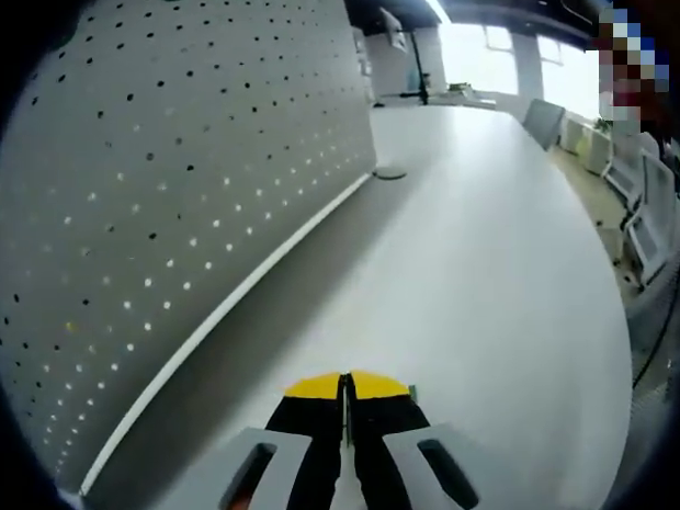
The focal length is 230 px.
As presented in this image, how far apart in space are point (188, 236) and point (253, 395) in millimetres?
128

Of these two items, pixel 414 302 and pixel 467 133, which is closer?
pixel 414 302

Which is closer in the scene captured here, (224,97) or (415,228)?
(224,97)

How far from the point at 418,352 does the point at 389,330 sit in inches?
1.04

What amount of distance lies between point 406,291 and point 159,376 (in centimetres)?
23.0

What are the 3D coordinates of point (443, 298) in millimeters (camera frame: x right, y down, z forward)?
(79, 33, 164)

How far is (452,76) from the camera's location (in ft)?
10.527

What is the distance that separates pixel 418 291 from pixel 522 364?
10.1 centimetres

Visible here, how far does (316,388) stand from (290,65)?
10.94 inches

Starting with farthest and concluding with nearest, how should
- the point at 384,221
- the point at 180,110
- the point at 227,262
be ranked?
1. the point at 384,221
2. the point at 227,262
3. the point at 180,110

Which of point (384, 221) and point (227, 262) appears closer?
point (227, 262)

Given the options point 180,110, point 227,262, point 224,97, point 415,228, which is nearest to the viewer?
point 180,110

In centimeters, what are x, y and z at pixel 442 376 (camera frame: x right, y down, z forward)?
(6.3, 7.4, 11.9)

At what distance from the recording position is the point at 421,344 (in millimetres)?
140

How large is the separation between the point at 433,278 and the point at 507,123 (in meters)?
1.056

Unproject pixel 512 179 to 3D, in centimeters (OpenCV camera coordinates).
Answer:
(28.7, -12.9, 29.6)

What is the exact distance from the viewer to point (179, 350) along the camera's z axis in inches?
6.24

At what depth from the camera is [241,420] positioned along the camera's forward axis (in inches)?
4.60

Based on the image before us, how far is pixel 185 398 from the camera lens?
0.426 ft

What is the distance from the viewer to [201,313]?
0.578 ft

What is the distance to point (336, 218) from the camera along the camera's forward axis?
28.5 centimetres

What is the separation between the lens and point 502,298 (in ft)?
0.487

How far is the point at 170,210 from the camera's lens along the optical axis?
0.451ft
